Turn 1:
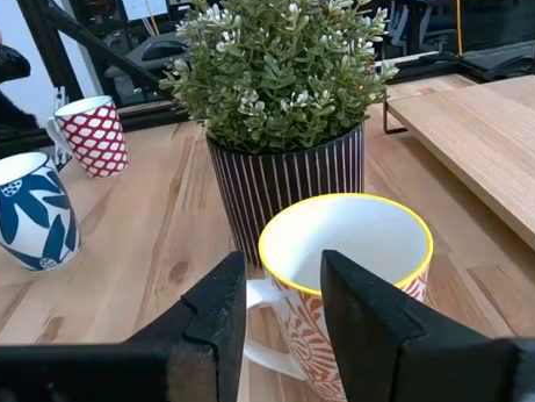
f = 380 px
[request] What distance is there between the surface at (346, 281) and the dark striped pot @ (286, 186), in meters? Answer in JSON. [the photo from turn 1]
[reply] {"value_m": 0.196}
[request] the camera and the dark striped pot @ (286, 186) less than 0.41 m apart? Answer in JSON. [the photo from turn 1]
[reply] {"value": true}
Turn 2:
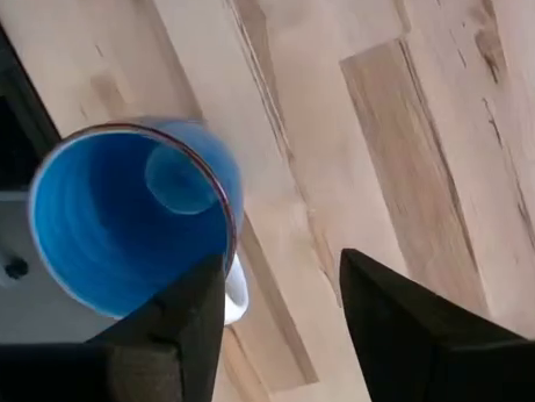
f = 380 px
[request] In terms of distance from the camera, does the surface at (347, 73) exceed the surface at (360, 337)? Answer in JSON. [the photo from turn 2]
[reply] {"value": true}
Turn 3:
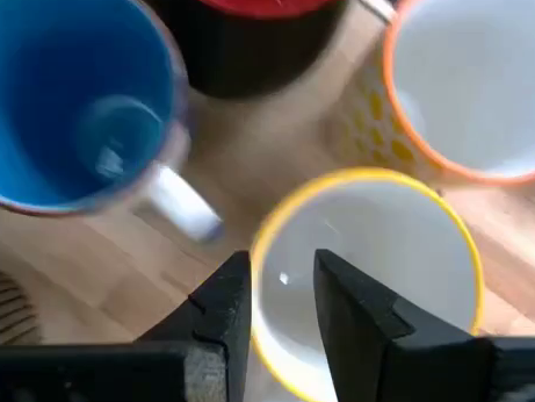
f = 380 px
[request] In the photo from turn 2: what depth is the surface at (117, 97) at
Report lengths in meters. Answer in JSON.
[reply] {"value_m": 0.235}
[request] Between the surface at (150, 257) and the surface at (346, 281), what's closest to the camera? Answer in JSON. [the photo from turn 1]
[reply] {"value": "surface at (346, 281)"}
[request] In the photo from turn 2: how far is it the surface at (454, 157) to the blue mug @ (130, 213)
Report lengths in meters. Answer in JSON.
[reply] {"value_m": 0.203}
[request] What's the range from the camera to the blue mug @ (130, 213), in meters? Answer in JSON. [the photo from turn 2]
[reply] {"value_m": 0.225}
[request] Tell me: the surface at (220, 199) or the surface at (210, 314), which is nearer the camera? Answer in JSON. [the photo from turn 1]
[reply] {"value": "surface at (210, 314)"}
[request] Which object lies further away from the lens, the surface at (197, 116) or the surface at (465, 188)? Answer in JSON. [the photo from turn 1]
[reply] {"value": "surface at (465, 188)"}
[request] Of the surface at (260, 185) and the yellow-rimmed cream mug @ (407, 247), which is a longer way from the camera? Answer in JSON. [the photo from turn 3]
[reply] {"value": "surface at (260, 185)"}
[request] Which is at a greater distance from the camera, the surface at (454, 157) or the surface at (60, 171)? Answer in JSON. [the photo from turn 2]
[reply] {"value": "surface at (454, 157)"}
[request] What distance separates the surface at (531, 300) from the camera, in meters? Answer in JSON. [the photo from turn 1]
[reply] {"value_m": 0.272}
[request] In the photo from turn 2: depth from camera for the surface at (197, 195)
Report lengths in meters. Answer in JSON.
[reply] {"value_m": 0.250}
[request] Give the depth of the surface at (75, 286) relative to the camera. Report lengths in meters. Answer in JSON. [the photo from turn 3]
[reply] {"value_m": 0.259}
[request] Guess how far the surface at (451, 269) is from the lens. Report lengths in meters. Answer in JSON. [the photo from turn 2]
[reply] {"value_m": 0.262}
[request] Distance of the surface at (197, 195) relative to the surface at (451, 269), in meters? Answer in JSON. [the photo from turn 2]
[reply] {"value_m": 0.180}
